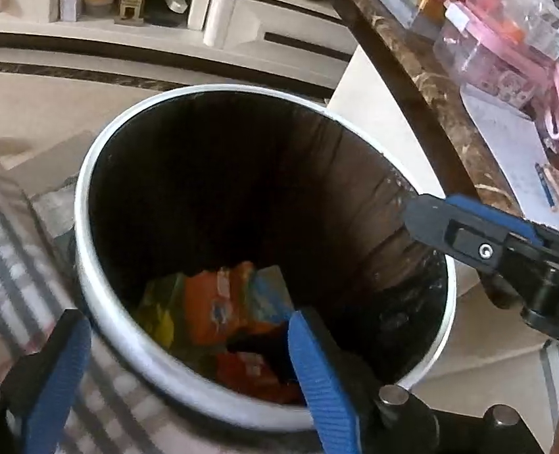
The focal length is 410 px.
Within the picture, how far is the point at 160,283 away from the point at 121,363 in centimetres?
13.5

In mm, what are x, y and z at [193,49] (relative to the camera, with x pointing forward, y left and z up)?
(998, 217, 479)

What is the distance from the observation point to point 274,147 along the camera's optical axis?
279 mm

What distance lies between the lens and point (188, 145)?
24.6cm

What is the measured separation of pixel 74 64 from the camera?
0.935 meters

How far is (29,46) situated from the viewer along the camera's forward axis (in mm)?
886

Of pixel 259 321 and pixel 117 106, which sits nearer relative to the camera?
pixel 259 321

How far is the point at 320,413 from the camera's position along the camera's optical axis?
91 mm

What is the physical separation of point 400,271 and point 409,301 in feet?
0.086

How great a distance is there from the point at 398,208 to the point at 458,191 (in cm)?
24.1

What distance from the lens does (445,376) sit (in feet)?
2.421

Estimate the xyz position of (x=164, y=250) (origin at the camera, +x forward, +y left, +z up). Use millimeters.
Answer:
(273, 79, -17)

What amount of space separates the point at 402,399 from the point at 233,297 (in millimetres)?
228

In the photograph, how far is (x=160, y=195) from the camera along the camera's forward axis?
246 mm

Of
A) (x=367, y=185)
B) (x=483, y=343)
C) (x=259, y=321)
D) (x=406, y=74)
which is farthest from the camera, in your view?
(x=483, y=343)

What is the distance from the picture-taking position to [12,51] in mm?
878

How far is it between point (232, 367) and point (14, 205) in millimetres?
167

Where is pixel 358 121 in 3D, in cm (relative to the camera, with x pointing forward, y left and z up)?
(79.4, -16.6, 20.9)

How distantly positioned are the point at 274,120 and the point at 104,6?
948mm

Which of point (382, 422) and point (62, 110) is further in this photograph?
point (62, 110)

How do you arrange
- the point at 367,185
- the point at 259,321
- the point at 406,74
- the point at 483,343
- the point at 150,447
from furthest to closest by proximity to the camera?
the point at 483,343
the point at 406,74
the point at 259,321
the point at 367,185
the point at 150,447

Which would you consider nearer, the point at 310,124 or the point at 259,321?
the point at 310,124

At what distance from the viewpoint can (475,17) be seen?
1.592ft
